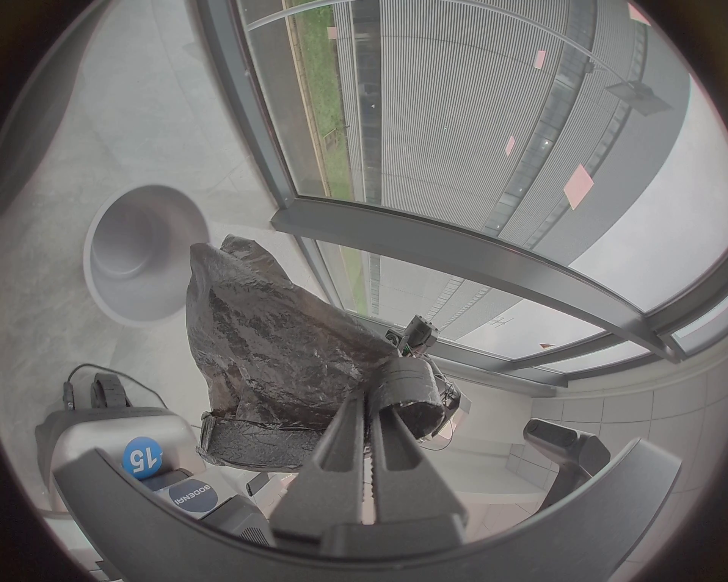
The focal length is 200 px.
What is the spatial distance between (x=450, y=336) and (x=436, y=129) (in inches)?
65.26

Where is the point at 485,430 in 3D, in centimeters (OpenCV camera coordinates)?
(158.6, 180.7, 197.3)

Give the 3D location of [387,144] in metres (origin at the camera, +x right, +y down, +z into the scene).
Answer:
(0.068, -0.426, 0.485)

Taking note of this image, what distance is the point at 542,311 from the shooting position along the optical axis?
86.7cm

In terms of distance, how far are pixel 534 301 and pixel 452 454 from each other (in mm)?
2547

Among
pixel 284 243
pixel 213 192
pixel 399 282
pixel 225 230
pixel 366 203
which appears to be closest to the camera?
pixel 213 192

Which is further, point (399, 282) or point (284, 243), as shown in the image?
point (399, 282)

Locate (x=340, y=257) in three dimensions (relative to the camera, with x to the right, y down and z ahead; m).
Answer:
(-0.138, -0.203, 1.137)

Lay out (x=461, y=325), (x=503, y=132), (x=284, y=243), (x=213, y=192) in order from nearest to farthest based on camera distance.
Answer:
1. (x=503, y=132)
2. (x=213, y=192)
3. (x=284, y=243)
4. (x=461, y=325)

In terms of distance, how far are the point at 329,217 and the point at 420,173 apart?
14.20 inches

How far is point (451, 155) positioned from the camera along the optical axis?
0.45m

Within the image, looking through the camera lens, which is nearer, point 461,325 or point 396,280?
point 396,280

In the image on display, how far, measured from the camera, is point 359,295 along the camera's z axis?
1543 millimetres

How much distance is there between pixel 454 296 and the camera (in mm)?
1088

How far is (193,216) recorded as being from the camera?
42.0 centimetres

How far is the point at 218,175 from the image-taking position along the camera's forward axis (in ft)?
1.46

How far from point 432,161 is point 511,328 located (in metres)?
1.25

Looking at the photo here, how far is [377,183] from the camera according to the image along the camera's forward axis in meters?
0.62

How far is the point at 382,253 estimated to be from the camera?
681 mm

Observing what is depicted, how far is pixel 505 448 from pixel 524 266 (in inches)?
117.07

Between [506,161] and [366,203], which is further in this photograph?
[366,203]

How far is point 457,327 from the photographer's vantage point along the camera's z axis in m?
1.45

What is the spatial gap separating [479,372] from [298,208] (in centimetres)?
226.0
